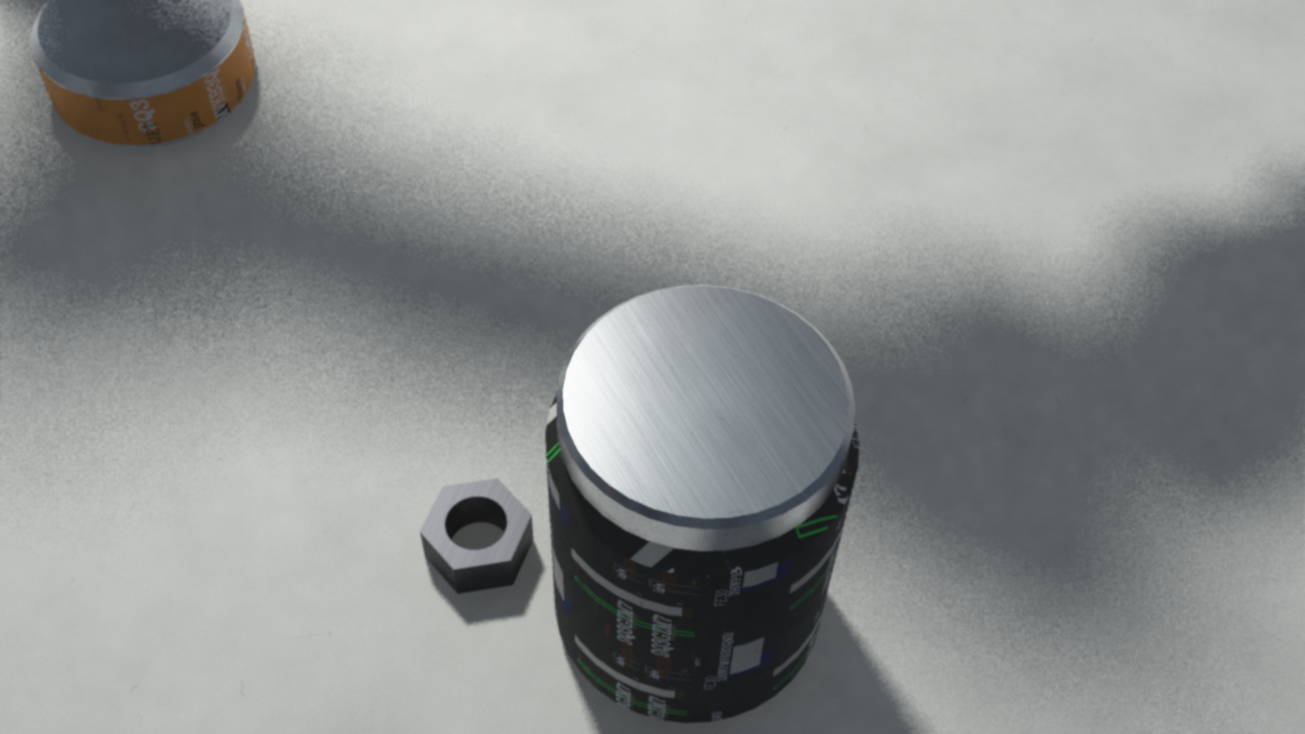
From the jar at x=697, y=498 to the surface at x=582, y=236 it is 23 centimeters.
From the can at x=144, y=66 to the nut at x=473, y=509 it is 24 centimeters.
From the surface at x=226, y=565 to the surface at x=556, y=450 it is 15 centimeters.
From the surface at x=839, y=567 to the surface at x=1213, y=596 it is 13 centimeters.
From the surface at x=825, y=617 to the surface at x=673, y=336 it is 13 centimeters.
